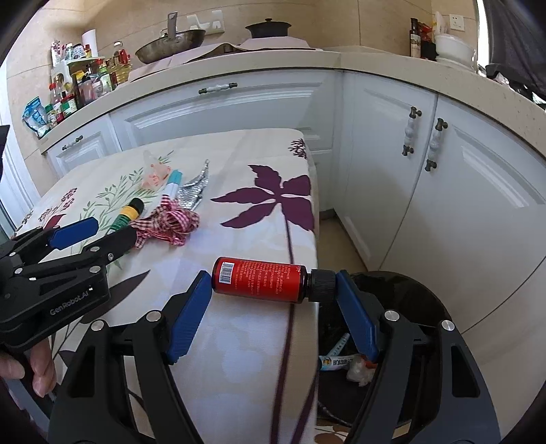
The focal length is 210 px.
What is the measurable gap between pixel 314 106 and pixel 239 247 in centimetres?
64.0

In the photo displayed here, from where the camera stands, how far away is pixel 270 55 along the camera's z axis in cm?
47.9

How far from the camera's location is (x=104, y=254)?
10.2 cm

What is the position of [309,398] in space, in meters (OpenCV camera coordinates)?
(0.020, 0.097, 0.084)

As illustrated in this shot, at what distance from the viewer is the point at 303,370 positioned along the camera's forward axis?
0.097 metres

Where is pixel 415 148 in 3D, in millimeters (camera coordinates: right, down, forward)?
(320, -163, 377)

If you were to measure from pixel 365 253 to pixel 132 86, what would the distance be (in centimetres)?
99.0

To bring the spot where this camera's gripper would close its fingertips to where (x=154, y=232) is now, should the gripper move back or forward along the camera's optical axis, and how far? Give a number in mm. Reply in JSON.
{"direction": "forward", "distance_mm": 41}

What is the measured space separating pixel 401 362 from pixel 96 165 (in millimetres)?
654

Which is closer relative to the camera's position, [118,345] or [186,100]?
[118,345]

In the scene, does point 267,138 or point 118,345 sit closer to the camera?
point 118,345

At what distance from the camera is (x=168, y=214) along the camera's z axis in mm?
165

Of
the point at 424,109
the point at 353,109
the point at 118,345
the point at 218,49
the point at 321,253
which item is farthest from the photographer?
the point at 321,253

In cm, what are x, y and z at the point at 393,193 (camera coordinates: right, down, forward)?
(32.7, -7.4, 50.4)

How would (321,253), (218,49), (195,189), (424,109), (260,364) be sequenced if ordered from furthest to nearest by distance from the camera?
(321,253) > (218,49) > (424,109) > (195,189) > (260,364)

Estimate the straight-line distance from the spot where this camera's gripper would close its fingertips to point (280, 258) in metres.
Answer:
0.030

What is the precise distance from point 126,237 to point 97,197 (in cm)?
23.4

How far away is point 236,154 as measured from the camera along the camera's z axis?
0.999 ft

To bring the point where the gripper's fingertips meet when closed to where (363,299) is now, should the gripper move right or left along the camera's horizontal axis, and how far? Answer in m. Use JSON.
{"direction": "right", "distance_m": 0.040}

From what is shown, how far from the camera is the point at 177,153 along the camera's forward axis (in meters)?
0.344

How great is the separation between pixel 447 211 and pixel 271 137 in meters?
0.384

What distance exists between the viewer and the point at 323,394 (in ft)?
0.843

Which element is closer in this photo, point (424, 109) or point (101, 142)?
point (424, 109)

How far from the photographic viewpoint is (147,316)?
70mm

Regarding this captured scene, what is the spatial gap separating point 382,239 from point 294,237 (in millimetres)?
543

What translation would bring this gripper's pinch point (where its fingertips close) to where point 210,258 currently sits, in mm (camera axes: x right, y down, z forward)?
(-52, -6, 34)

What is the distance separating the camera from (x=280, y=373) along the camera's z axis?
96mm
